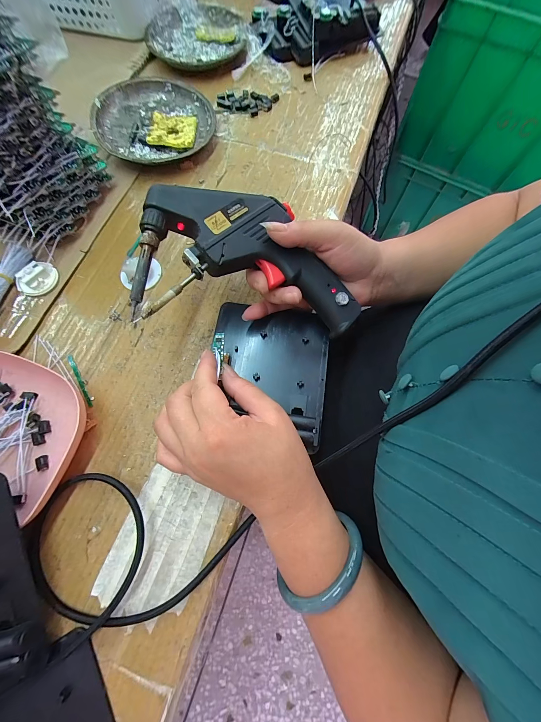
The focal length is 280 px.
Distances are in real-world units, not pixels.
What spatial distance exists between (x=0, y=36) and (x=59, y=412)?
291 millimetres

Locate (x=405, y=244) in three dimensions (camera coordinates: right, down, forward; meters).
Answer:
(0.129, -0.112, 0.272)

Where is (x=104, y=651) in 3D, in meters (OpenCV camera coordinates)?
(-0.118, 0.207, 0.201)

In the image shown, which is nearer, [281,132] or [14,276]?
[14,276]

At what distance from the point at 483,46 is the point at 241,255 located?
0.918 m

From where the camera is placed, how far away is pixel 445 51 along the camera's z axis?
0.679 meters

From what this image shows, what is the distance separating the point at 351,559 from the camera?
0.196 m

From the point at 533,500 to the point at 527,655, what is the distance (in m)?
0.054

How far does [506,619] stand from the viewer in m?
0.109

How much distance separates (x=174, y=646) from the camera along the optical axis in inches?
7.90

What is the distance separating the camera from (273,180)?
0.350 meters

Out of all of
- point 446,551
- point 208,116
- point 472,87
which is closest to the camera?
point 446,551

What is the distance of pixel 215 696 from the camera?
2.504ft

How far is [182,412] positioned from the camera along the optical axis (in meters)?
0.199

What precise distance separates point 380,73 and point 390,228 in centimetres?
84.2

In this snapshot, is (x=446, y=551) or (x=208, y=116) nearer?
(x=446, y=551)

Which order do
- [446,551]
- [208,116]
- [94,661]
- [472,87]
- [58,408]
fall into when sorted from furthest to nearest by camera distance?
[472,87] → [208,116] → [58,408] → [94,661] → [446,551]

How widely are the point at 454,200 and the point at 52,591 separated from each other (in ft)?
4.309

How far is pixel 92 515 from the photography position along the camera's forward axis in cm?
22.9

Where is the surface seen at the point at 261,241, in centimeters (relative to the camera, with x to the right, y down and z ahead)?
(-0.7, -9.7, 22.9)

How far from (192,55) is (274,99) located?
156mm

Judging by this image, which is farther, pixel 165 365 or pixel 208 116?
pixel 208 116

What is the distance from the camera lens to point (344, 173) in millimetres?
353
